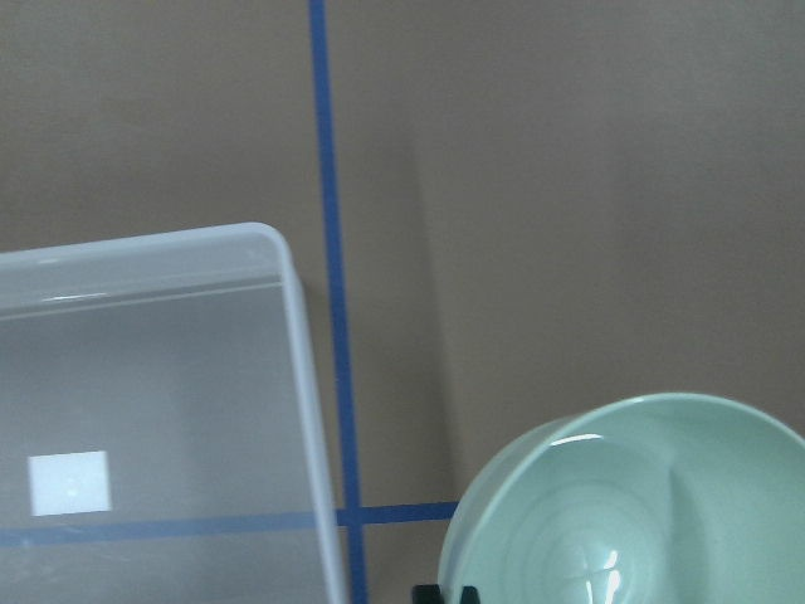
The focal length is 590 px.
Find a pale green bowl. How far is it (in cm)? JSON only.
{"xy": [658, 497], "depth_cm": 21.8}
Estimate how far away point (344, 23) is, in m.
0.365
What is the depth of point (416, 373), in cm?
35.7
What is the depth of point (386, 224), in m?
0.360
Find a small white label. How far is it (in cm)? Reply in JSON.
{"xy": [71, 481], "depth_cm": 34.4}
